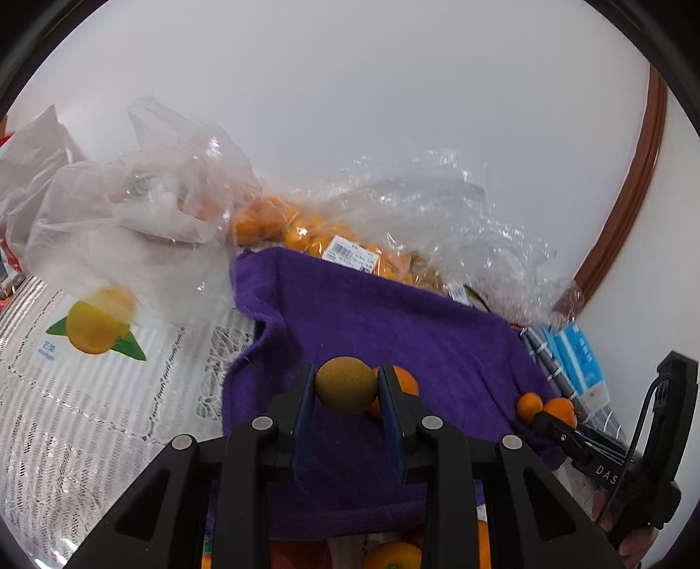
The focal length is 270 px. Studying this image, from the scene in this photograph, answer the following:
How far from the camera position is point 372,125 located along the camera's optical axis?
305 mm

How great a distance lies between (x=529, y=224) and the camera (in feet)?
1.391

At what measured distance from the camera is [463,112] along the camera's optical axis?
29.5 cm

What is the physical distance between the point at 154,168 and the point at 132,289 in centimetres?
9.6

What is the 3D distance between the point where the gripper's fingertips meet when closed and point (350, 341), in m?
0.095

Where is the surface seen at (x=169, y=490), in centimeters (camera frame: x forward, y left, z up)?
(4.6, 4.6, -4.9)

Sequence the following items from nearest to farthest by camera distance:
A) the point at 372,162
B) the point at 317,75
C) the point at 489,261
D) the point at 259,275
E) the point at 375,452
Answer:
the point at 375,452, the point at 259,275, the point at 317,75, the point at 372,162, the point at 489,261

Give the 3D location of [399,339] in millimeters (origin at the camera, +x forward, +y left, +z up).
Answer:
(259, -53, -35)

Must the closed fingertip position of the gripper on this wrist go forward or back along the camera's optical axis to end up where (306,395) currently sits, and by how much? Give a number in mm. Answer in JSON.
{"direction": "back", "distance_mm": 34}

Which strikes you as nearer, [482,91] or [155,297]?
[155,297]

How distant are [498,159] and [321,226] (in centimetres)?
31.7

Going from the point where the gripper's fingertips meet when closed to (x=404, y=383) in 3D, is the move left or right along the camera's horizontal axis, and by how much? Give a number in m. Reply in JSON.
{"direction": "right", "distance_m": 0.039}

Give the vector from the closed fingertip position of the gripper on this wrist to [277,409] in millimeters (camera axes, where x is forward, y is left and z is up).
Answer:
(-44, 24, -2)

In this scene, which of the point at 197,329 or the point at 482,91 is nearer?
the point at 197,329

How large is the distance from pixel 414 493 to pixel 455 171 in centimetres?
41.1

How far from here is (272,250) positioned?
222 millimetres

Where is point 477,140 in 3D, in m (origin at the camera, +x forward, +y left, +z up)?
(0.324, -0.205, 0.254)

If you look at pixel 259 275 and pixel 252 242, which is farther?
pixel 252 242

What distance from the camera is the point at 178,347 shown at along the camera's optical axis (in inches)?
6.10

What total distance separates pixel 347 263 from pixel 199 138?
203 millimetres

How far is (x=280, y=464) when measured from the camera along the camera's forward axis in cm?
6.7

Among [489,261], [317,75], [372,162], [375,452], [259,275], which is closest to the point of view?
[375,452]

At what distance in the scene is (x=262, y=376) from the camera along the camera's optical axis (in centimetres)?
13.2

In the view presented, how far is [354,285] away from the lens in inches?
10.08

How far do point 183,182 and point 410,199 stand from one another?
0.990 feet

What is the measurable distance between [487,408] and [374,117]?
376 mm

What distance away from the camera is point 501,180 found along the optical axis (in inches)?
14.48
